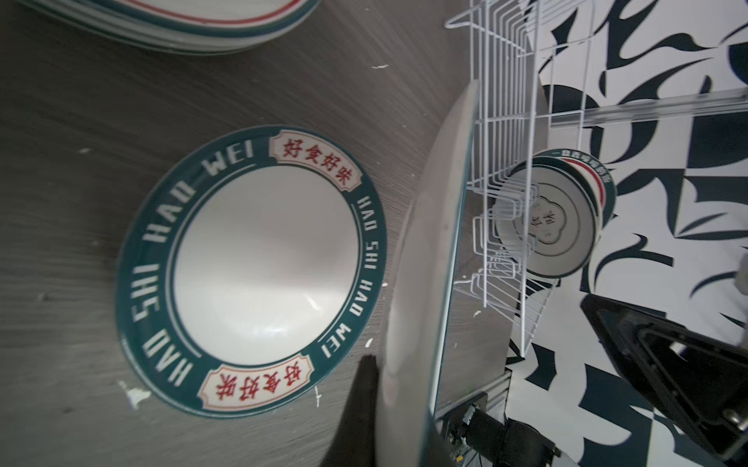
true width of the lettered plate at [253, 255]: 16 cm.
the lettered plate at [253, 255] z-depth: 16 cm.
